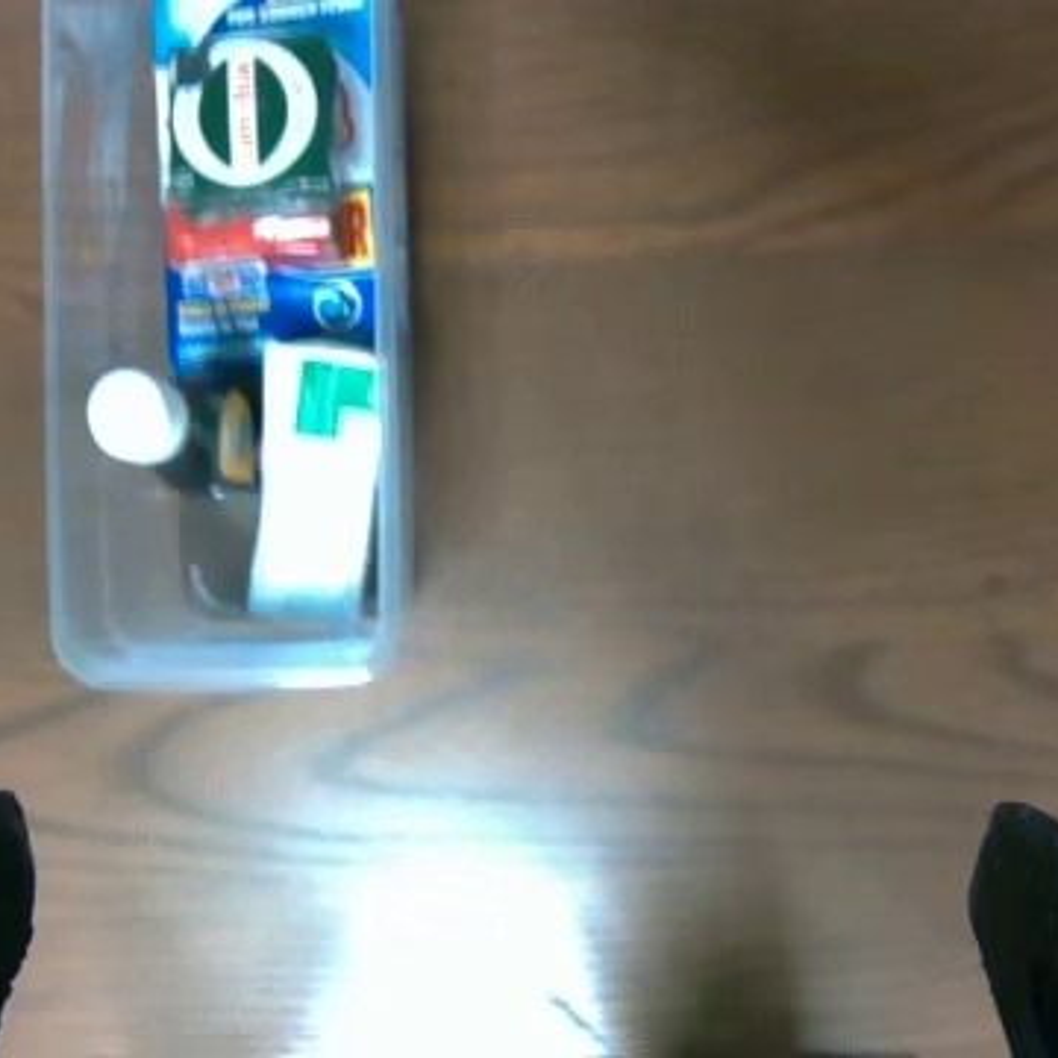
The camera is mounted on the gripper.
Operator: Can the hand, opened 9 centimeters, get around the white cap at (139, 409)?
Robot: Yes.
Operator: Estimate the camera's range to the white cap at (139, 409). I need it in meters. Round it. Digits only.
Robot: 0.34
